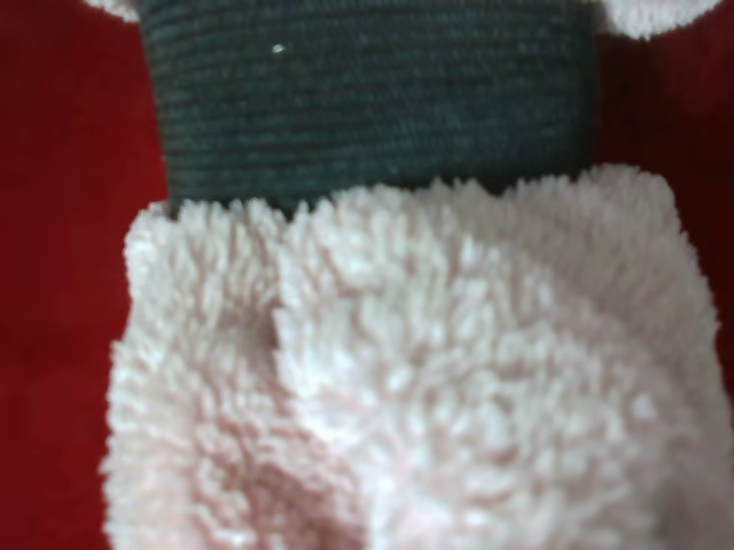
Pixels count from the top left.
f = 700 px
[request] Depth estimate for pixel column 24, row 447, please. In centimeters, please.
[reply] roughly 20.7 cm
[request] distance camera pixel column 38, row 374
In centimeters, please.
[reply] roughly 20.1 cm
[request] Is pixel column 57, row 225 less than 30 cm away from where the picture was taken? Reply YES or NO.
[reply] YES
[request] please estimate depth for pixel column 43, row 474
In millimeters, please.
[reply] roughly 207 mm
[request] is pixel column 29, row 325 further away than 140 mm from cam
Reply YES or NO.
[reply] YES
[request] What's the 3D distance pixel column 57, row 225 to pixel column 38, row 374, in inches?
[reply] roughly 1.7 in
